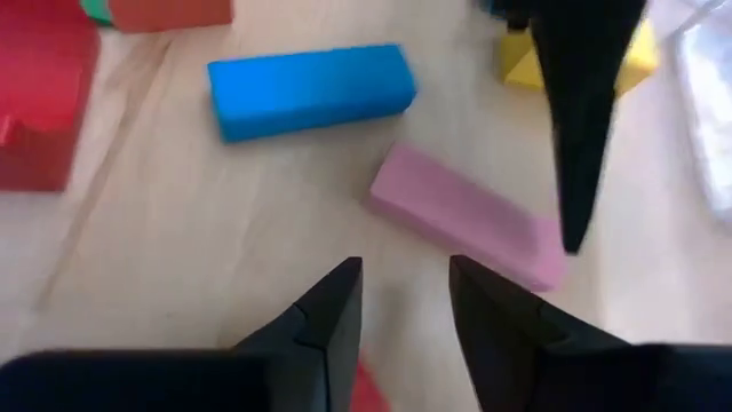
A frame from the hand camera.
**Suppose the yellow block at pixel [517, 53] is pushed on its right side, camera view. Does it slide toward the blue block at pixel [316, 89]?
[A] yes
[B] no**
A

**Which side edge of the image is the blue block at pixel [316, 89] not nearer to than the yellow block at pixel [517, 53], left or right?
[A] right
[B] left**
A

